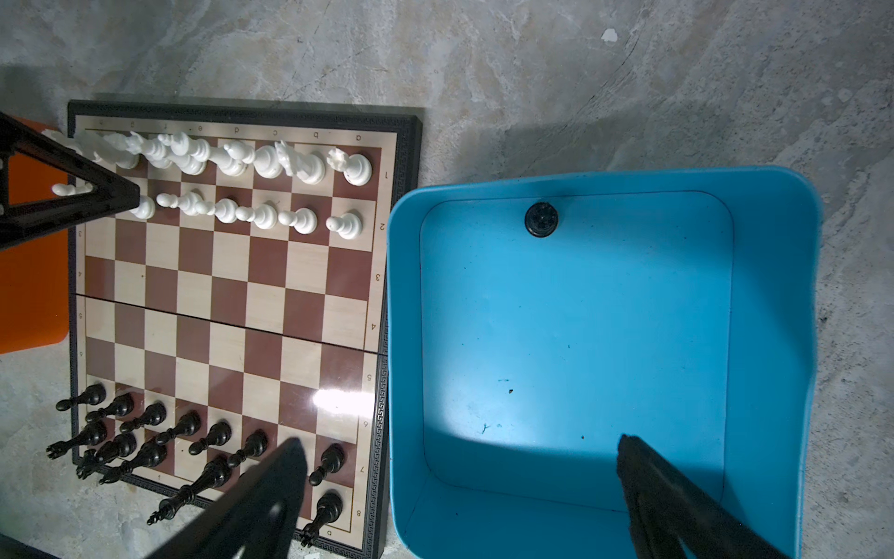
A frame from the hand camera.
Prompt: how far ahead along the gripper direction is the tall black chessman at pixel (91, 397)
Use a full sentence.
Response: The forward offset of the tall black chessman at pixel (91, 397) from the gripper's fingertips along the gripper's pointing direction is 12.7 centimetres.

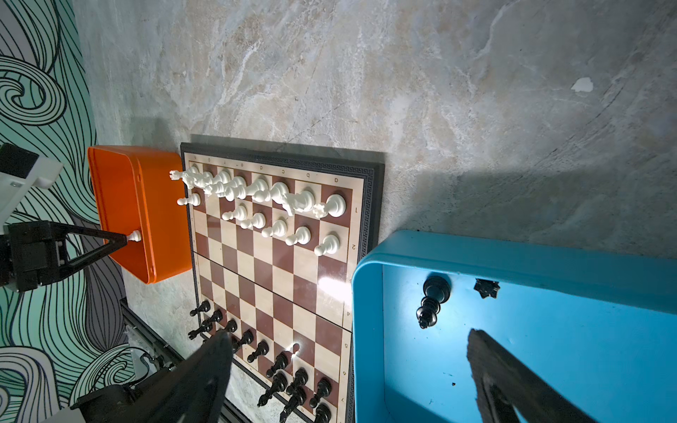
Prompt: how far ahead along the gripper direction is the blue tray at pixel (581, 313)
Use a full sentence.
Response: The forward offset of the blue tray at pixel (581, 313) from the gripper's fingertips along the gripper's pointing direction is 3.8 centimetres.

